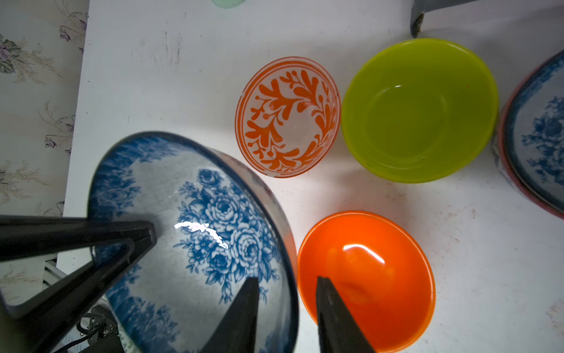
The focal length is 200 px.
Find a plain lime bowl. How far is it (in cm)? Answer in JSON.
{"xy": [420, 113], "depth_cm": 19.5}
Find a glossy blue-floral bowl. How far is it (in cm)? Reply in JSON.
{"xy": [192, 278], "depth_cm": 12.4}
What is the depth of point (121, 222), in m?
0.11
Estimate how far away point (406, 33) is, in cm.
21.3
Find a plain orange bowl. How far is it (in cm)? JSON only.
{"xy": [357, 249], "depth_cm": 21.2}
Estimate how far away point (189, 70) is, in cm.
32.3
